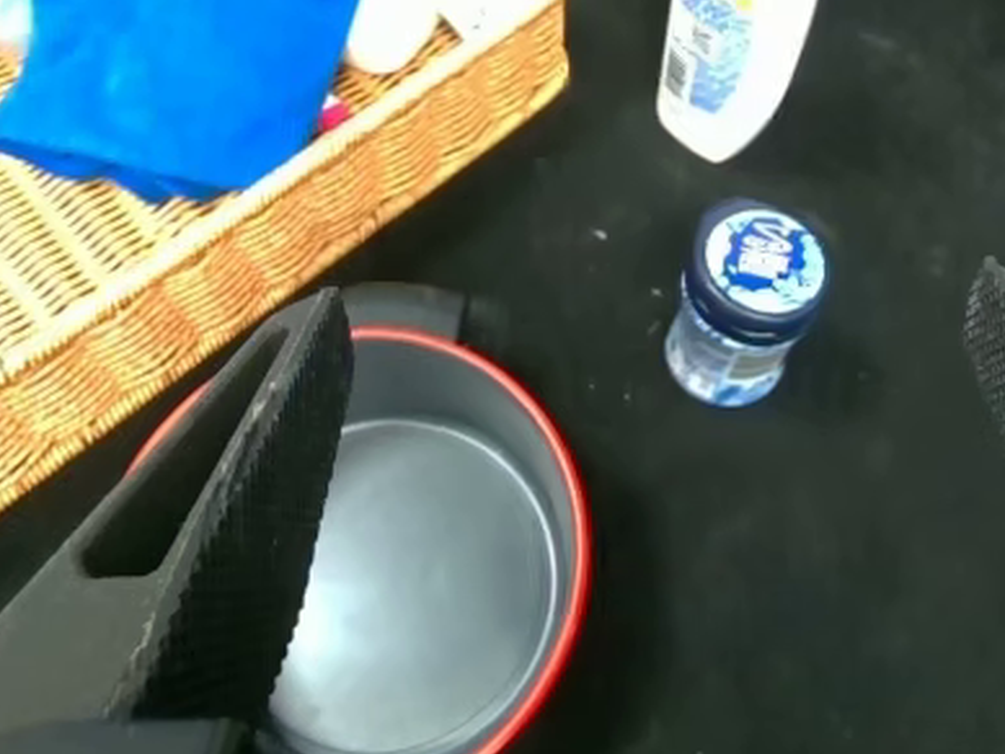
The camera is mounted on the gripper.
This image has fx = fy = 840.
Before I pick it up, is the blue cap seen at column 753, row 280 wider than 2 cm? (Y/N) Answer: Y
